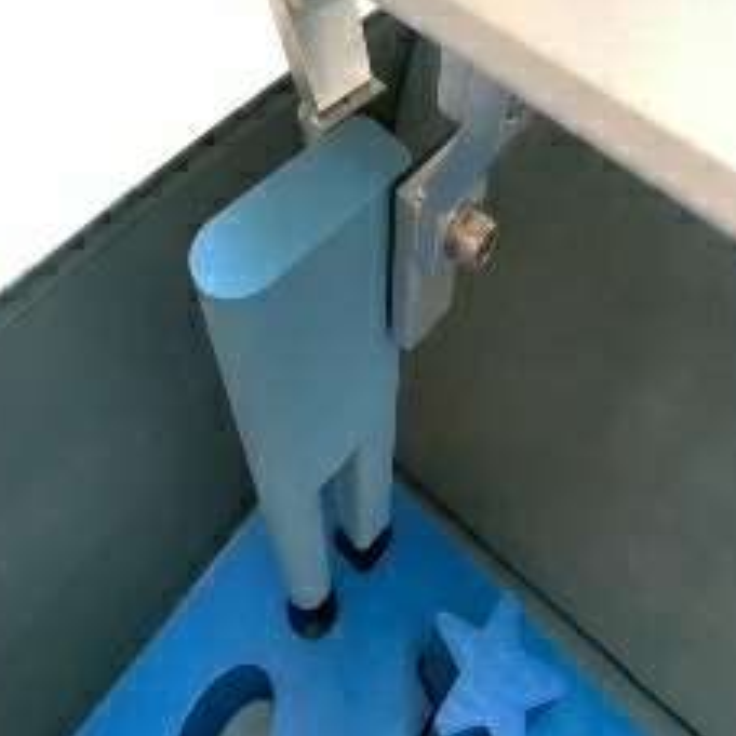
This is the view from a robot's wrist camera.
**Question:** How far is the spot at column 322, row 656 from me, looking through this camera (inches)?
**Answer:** Its depth is about 8.3 inches.

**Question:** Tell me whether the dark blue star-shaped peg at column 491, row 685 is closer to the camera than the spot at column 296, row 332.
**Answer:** No.

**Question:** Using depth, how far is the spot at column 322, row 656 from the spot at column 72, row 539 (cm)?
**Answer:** approx 11.5 centimeters

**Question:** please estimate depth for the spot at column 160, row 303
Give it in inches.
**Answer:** The spot at column 160, row 303 sits about 8.7 inches away.

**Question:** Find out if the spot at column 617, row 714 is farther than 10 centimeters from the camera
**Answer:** Yes.

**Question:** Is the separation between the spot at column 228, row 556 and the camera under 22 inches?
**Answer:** Yes.

